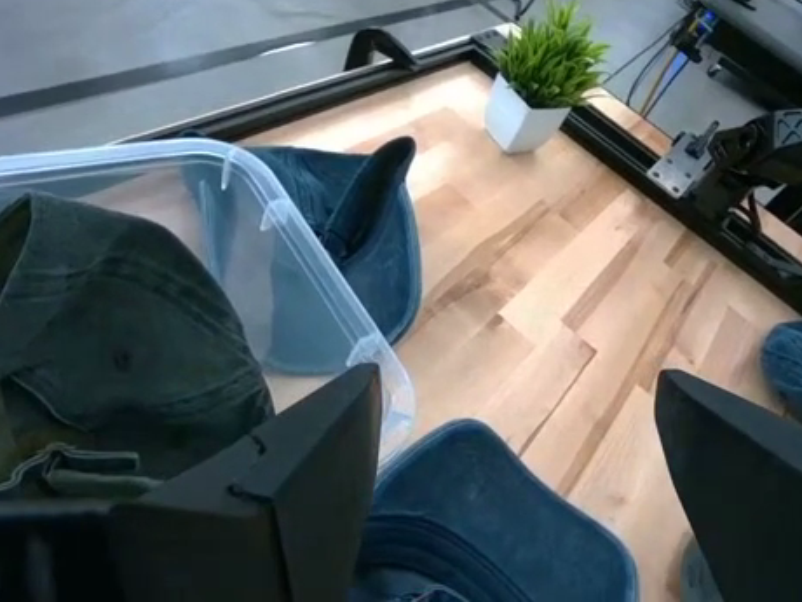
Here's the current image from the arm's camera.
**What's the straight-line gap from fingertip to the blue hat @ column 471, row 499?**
The blue hat @ column 471, row 499 is 276 mm away.

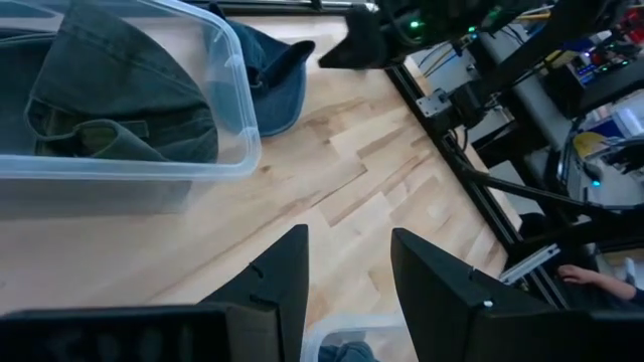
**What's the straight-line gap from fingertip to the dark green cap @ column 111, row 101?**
The dark green cap @ column 111, row 101 is 290 mm away.

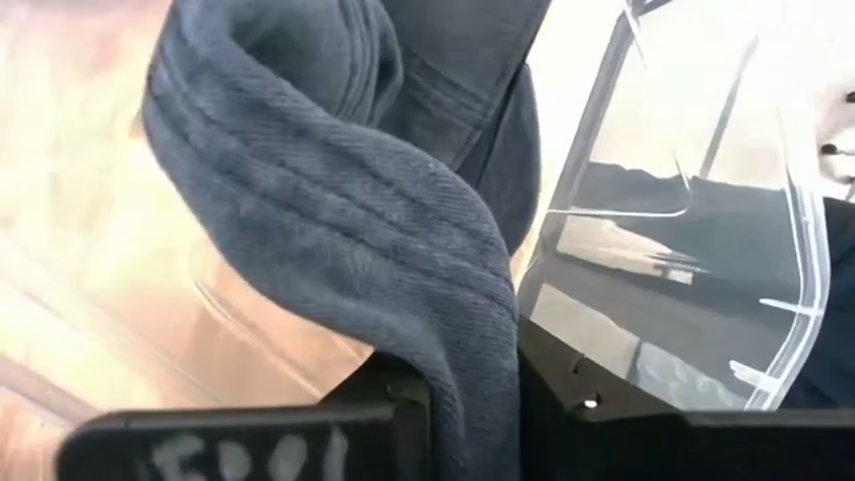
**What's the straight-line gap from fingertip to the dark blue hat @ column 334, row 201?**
The dark blue hat @ column 334, row 201 is 47 mm away.

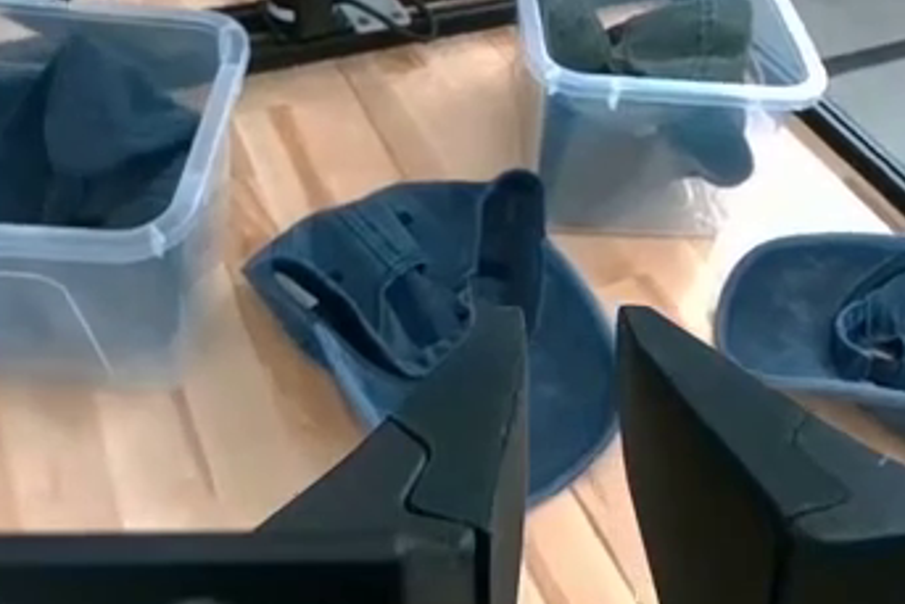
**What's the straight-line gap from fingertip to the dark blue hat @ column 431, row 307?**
The dark blue hat @ column 431, row 307 is 436 mm away.

